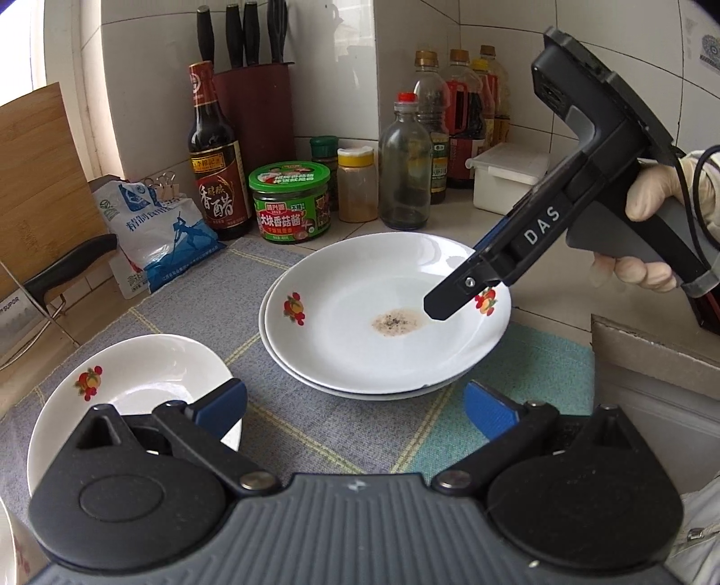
- What's the spatial distance between the bowl at pixel [134, 386] and the stacked plates at pixel [386, 324]?
A) 0.709 m
B) 0.387 m
C) 0.211 m
- C)
- Give me the depth of the stacked plates at pixel [386, 324].
A) 0.266 m
B) 0.385 m
- A)
- Please compute the straight-line distance between the surface at [175, 414] and the surface at [486, 184].
A) 0.478 m
B) 0.306 m
- A)
